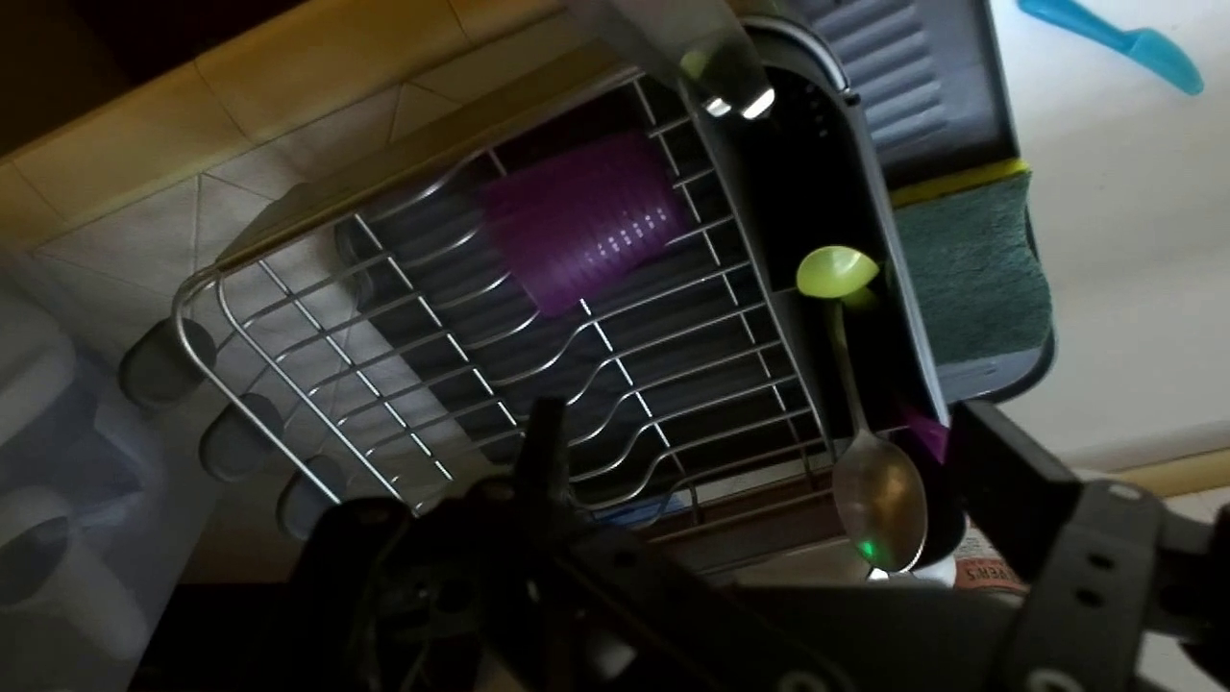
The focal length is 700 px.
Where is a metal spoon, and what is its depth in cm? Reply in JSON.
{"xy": [880, 499], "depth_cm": 33.5}
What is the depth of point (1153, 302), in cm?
65.8
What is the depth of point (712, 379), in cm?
46.9
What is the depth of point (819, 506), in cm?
49.2
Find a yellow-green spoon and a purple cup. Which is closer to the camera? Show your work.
Yellow-green spoon: at (836, 272), depth ≈ 29.1 cm
Purple cup: at (586, 226), depth ≈ 33.2 cm
Comparison: 29.1 < 33.2
Answer: yellow-green spoon
